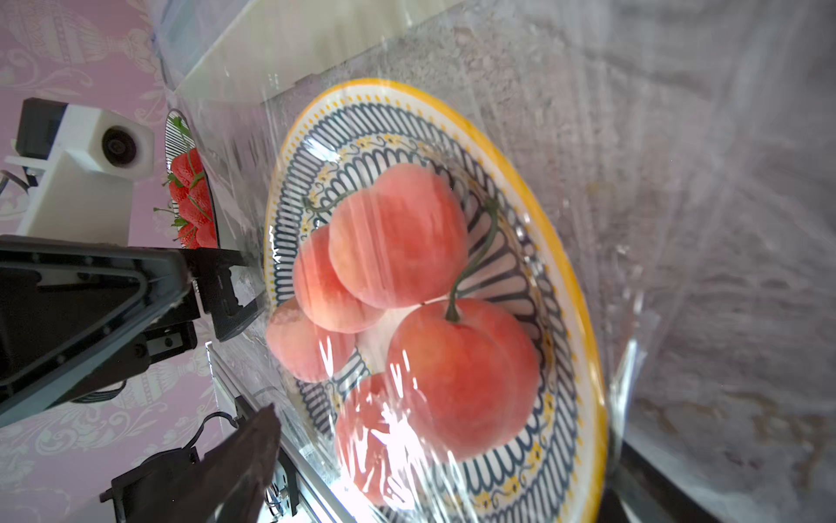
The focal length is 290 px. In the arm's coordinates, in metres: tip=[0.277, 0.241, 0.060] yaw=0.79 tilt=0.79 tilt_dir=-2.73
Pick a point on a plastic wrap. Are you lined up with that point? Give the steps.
Plastic wrap: pixel (616, 118)
Spot straight below the gripper: (497, 361)
Gap right in the image ≈ 0.036 m
Gap up in the image ≈ 0.089 m
Image right, in the arm's axes = (cos(yaw), sin(yaw)) = (cos(0.79), sin(0.79)) = (0.704, 0.710)
Image up, in the arm's axes = (-sin(yaw), cos(yaw)) = (-0.710, 0.704)
Move = gap right * image right + gap up * image up = 0.036 * (0.704, 0.710) + 0.089 * (-0.710, 0.704) = (-0.038, 0.088) m
Goal = tip + move = (0.277, 0.241) + (-0.038, 0.088) = (0.239, 0.329) m
Length of the move = sqrt((-0.038)^2 + 0.088^2) = 0.096 m
Lined up (within 0.02 m)? 0.096 >= 0.02, so no
